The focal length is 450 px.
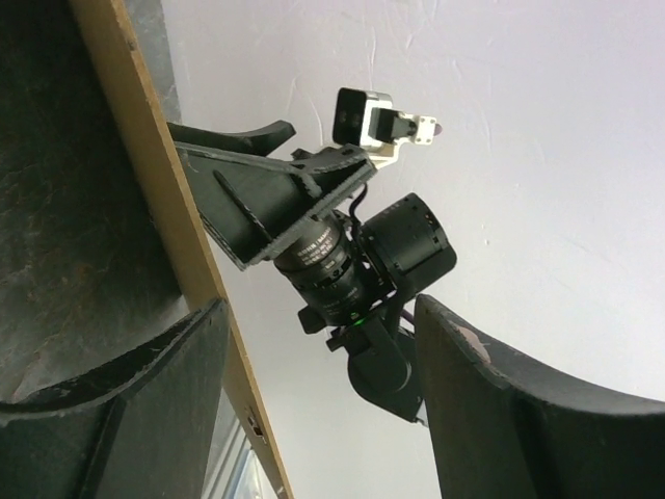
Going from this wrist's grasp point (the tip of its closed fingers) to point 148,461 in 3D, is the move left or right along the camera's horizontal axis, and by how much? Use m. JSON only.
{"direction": "left", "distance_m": 0.029}

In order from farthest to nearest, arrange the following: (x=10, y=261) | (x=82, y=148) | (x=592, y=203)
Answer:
(x=592, y=203) → (x=82, y=148) → (x=10, y=261)

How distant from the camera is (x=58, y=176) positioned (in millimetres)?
291

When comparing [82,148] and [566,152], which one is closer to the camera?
[82,148]

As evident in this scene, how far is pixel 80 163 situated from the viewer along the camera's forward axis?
31.8 centimetres

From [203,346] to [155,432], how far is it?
0.033 meters

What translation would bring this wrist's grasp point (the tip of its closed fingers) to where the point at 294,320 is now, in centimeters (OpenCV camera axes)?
(-4.8, 7.9, 46.8)

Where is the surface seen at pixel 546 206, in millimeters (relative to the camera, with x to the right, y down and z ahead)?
(278, -56, 587)

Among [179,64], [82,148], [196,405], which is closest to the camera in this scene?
[196,405]

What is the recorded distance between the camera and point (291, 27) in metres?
0.553

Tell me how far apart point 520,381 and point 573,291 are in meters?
0.605

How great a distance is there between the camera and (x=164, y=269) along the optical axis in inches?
17.24

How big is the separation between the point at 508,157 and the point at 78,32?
1.591ft

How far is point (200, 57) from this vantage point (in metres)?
0.559

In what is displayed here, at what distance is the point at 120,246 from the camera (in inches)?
14.14

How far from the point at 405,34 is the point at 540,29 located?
0.163 metres

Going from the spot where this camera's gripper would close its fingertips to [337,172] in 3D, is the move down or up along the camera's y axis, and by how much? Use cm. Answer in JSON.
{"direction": "up", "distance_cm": 6.4}

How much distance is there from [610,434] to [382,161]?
28.9 cm

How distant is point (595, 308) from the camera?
611 mm

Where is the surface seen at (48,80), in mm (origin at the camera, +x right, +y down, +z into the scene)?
(-187, -111, 291)

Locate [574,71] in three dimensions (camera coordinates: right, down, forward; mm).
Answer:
(297, -219, 553)

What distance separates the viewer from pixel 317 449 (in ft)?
2.170

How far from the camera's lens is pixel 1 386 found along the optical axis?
0.227 meters

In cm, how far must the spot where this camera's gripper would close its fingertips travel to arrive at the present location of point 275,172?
12.4

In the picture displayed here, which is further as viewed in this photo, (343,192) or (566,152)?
(566,152)

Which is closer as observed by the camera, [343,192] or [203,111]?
[343,192]

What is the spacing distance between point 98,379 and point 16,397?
0.206 m
